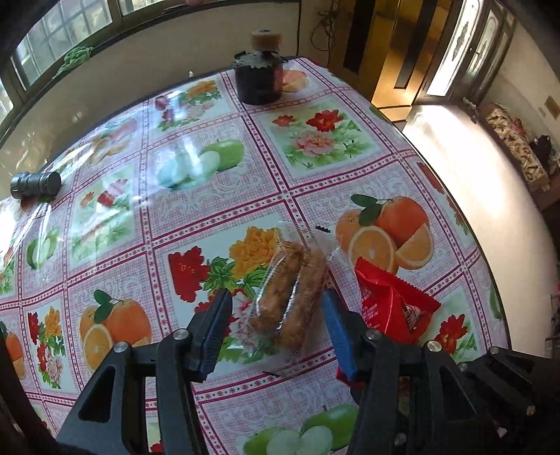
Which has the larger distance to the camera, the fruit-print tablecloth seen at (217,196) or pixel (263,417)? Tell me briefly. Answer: The fruit-print tablecloth seen at (217,196).
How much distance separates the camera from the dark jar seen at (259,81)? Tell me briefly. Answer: Depth: 18.4cm.
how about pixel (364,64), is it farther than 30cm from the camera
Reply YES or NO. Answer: YES
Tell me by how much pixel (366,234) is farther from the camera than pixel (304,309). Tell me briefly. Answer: Looks like 3.3cm.
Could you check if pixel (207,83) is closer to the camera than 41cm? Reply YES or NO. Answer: YES
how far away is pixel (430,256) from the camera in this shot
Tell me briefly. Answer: Looks like 14.1cm.
